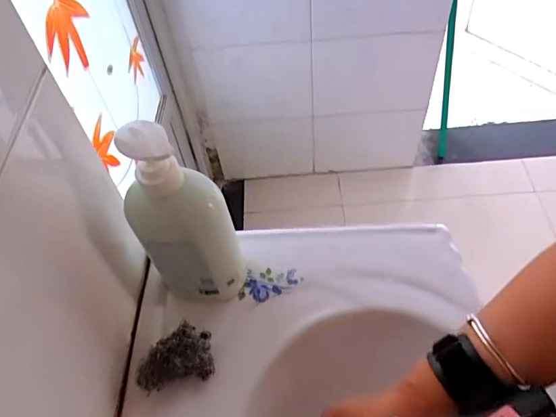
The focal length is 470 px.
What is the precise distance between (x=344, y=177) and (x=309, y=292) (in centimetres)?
103.2

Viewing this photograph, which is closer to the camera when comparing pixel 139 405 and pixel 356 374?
pixel 139 405

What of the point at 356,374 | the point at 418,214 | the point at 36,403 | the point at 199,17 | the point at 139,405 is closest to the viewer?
the point at 36,403

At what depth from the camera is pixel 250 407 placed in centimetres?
46.0

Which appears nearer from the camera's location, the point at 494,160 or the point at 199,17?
the point at 199,17

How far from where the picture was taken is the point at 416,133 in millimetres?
1440

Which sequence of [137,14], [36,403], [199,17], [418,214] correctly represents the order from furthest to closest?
[418,214] > [199,17] > [137,14] > [36,403]

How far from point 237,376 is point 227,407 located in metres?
0.03

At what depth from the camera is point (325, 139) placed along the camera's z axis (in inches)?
56.21

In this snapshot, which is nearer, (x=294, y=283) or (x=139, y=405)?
(x=139, y=405)

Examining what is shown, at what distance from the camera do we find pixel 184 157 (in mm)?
1351

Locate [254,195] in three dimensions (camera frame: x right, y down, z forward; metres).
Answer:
(-0.077, -0.043, 1.522)

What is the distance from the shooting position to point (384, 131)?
1.43m

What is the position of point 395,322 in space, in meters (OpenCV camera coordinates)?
(0.122, 0.119, 0.487)

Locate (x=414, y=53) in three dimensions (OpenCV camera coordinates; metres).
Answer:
(0.345, -0.394, 1.190)

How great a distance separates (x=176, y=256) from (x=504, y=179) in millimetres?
1293

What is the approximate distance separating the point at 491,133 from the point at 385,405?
4.592 ft

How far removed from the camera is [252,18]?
109.7 centimetres

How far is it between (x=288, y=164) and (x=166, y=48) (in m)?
0.54

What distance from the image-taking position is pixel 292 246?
52.9cm

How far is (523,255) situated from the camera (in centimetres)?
149.5

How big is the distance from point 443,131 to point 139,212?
142.5cm

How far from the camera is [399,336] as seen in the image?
1.611 ft
